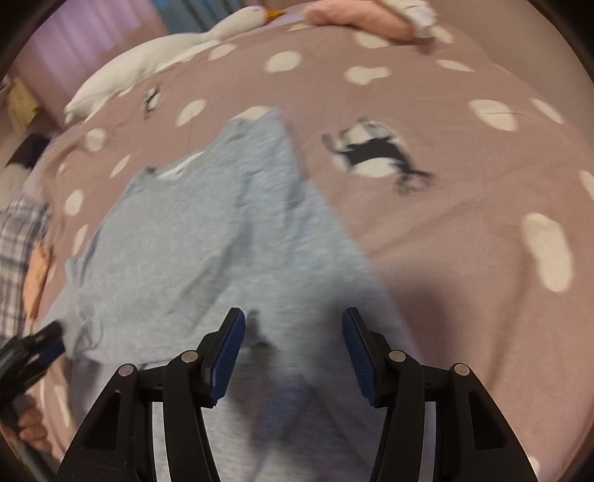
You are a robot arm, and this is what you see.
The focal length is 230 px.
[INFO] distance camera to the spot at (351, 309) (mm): 109
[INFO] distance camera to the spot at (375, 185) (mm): 158
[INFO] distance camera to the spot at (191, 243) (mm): 179
